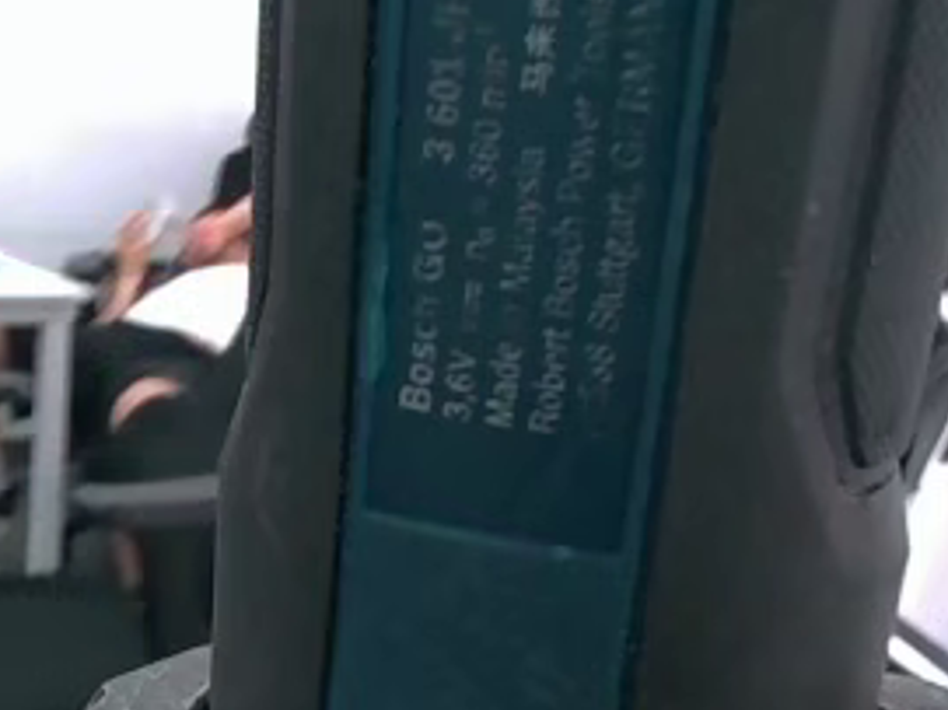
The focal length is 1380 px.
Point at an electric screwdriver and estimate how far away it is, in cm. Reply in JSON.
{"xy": [627, 19], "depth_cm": 5.8}
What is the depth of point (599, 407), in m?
0.061
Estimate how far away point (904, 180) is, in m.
0.061
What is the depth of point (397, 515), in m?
0.065
